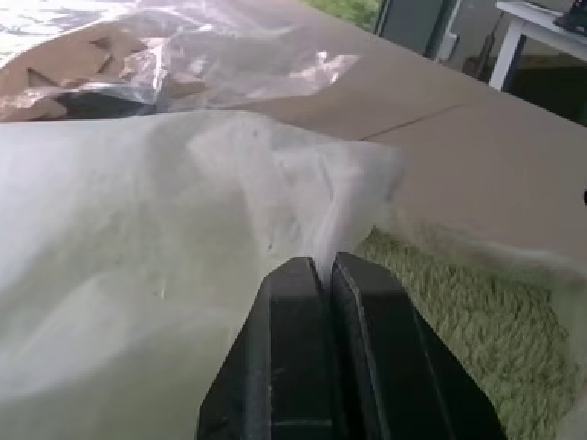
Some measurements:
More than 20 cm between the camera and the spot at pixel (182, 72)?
Yes

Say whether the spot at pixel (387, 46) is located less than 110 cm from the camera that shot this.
Yes

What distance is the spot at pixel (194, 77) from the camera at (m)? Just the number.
0.405

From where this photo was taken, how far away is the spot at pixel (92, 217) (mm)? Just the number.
120

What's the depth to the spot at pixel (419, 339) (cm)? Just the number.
7.1

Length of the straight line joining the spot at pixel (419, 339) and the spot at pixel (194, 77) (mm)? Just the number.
361

